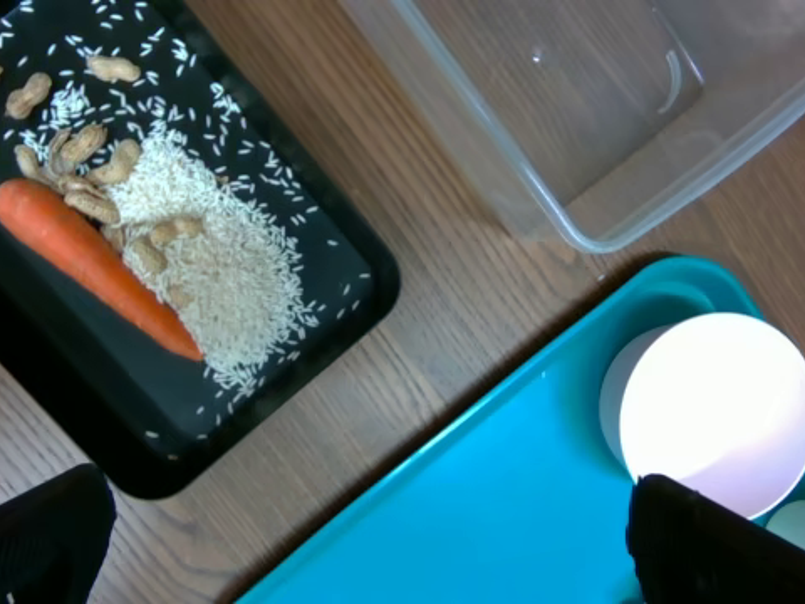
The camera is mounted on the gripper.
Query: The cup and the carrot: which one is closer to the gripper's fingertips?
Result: carrot
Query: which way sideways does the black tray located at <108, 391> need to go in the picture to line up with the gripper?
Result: right
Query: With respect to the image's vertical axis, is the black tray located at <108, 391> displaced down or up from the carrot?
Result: down
